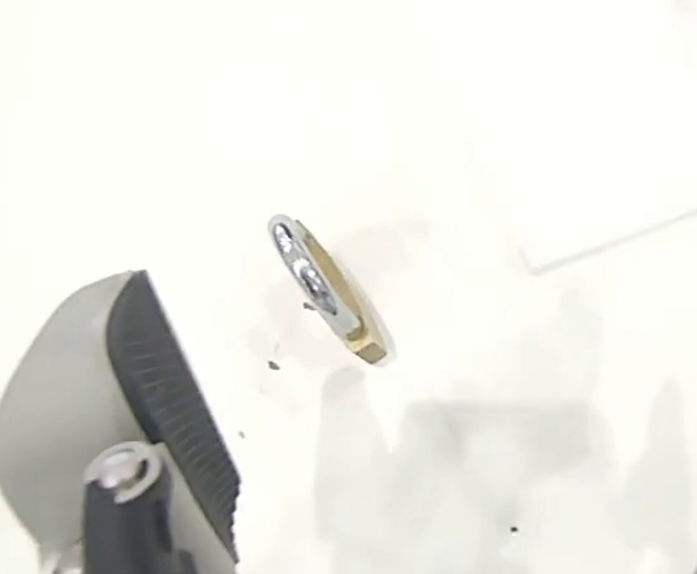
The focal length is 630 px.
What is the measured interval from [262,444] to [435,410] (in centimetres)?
6.0

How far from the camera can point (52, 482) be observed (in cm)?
9.4

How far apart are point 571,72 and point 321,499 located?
0.174m

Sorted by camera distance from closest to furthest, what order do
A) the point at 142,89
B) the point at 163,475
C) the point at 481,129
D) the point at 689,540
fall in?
the point at 163,475
the point at 689,540
the point at 481,129
the point at 142,89

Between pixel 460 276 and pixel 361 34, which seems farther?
pixel 361 34

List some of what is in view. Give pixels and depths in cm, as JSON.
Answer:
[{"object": "padlock", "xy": [327, 292], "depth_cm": 16.7}]

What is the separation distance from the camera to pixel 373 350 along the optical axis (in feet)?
0.680

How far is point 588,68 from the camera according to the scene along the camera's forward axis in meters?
0.217

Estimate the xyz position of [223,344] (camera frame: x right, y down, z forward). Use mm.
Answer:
(-42, 20, 226)

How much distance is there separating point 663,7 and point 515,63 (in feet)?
0.197

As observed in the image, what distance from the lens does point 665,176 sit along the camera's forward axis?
8.05 inches

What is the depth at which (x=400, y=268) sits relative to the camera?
0.218 m

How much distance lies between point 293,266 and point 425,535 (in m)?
0.102

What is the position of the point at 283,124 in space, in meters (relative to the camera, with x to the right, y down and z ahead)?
(-0.023, -0.059, 0.237)

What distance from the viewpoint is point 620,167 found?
8.20 inches

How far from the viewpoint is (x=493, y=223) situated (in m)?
0.214

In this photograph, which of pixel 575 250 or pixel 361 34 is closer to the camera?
pixel 575 250

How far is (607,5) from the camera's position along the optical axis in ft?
0.720
